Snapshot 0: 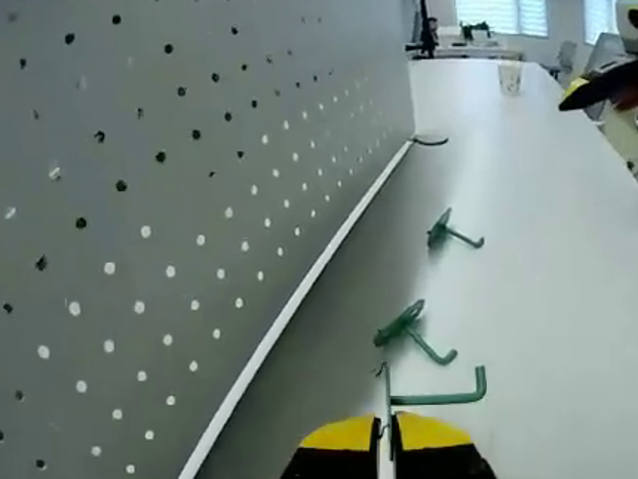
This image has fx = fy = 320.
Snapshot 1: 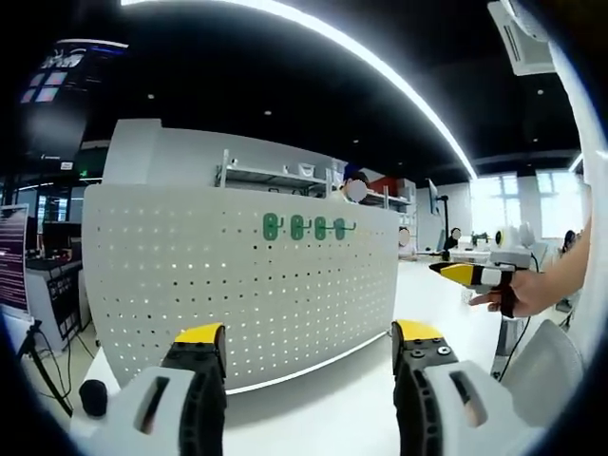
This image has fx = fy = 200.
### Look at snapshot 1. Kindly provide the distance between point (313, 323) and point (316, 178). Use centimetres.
299.6 cm

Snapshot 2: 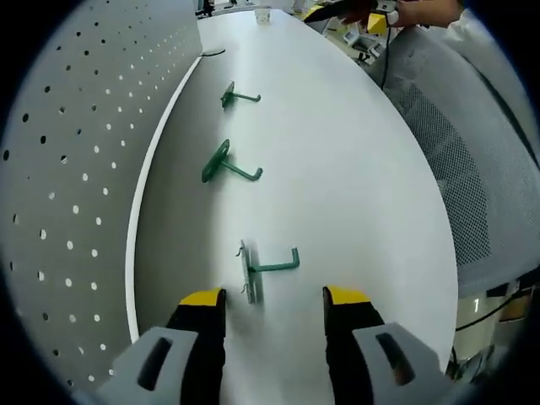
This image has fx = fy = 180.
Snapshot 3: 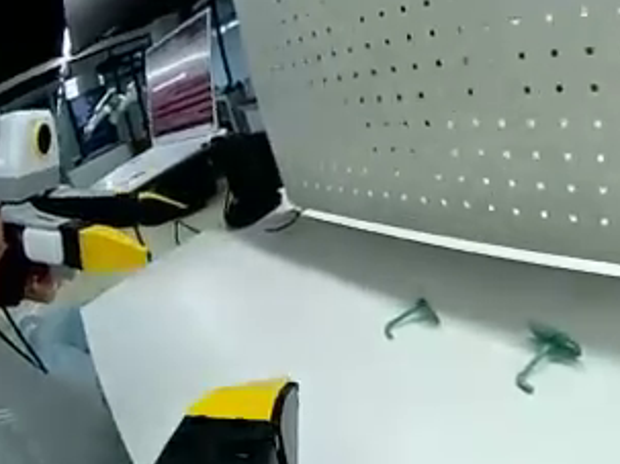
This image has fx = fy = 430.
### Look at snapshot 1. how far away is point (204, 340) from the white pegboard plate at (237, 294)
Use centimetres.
22.2 cm

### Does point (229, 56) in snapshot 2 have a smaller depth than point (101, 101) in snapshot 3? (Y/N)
Y

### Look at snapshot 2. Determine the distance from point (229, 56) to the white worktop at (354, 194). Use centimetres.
37.2 cm

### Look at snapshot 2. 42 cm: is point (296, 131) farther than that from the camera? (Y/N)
N

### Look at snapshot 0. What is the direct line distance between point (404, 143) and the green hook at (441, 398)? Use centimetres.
38.3 cm

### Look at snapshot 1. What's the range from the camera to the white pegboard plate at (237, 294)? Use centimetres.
29.3 cm

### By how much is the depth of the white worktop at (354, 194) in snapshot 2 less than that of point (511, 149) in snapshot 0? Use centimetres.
23.7 cm

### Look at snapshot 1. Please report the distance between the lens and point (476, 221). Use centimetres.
392.8 cm

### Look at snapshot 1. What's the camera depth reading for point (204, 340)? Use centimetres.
8.3 cm

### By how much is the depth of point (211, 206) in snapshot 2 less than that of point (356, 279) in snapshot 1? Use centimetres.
29.5 cm

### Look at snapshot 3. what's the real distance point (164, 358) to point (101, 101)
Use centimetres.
480.8 cm

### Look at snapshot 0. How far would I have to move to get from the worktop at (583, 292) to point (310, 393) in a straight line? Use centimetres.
21.5 cm

